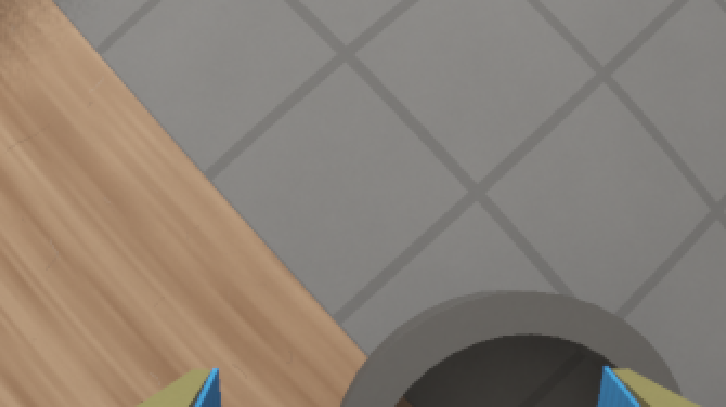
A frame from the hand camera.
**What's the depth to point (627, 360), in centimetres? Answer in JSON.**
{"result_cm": 15}

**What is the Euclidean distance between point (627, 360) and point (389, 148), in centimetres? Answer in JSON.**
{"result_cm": 8}

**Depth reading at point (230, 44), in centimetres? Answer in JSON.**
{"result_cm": 18}

